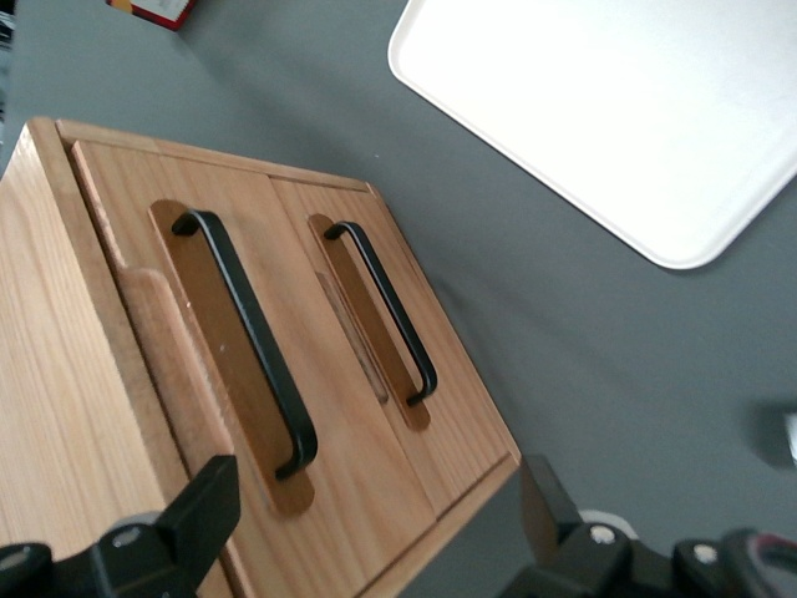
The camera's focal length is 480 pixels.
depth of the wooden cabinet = 0.235 m.
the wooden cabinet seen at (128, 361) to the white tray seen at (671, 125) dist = 0.414 m.
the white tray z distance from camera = 0.379 m.
